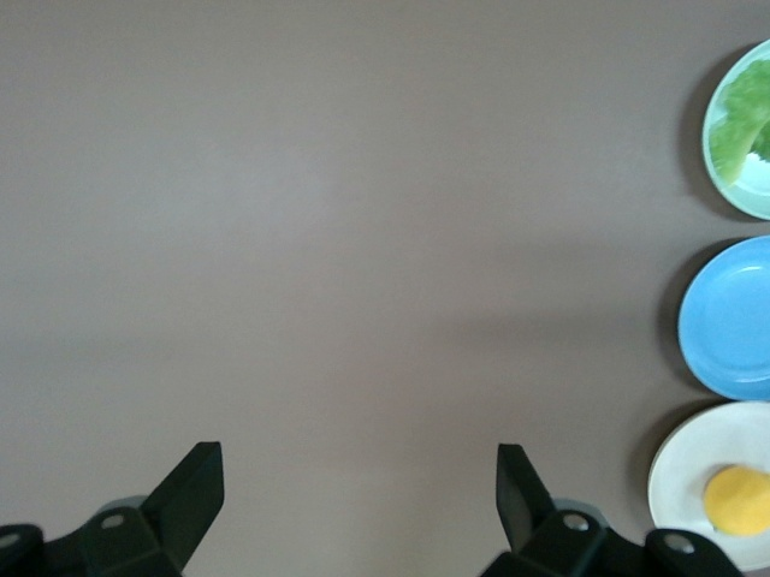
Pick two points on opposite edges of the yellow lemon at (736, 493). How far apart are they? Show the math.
Actual size ≈ 7.9 cm
Opposite edges: (736, 465), (736, 535)
Size in the image = 535 − 465 = 70 px
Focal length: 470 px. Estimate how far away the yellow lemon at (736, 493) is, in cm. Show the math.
Distance from the camera = focal length × actual size / size in the image = 470 × 7.9 / 70 = 53.0 cm
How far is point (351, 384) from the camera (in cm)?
59.1
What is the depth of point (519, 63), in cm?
52.3
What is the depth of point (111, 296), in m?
0.583
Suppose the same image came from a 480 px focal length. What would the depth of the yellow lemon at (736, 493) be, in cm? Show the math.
Distance from the camera = focal length × actual size / size in the image = 480 × 7.9 / 70 = 54.2 cm
